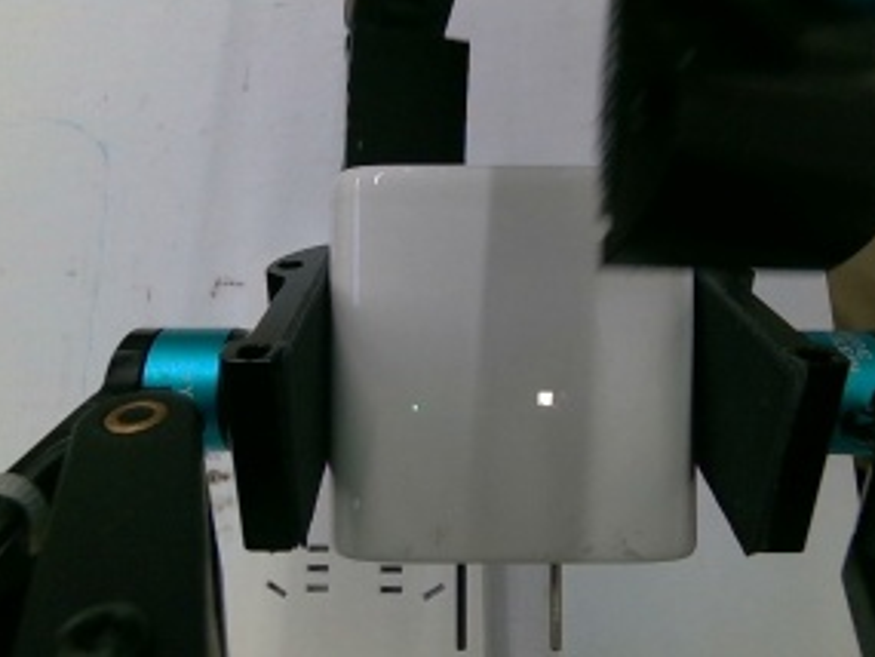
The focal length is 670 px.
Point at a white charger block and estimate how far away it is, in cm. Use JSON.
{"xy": [511, 345], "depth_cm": 7.6}
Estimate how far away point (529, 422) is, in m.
0.076
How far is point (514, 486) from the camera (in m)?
0.076
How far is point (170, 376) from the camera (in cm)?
7.3
